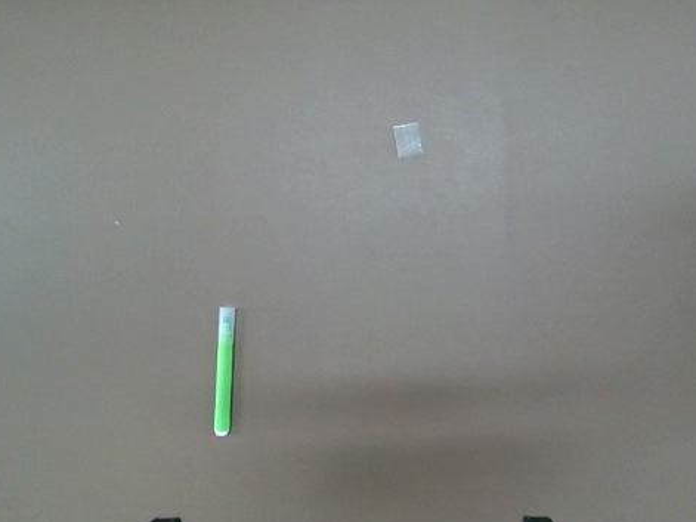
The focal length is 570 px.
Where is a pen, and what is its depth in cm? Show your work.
Location: (225, 373)
Edge pixels: (222, 435), (226, 307)
Size in pixels = √((226 - 222)² + (435 - 307)²) = 128 px
Actual size ≈ 13.3 cm
Depth = focal length · actual size / size in pixels = 570 · 13.3 / 128 = 59.2 cm
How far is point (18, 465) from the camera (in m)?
0.612
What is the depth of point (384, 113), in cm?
55.0
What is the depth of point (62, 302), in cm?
59.0
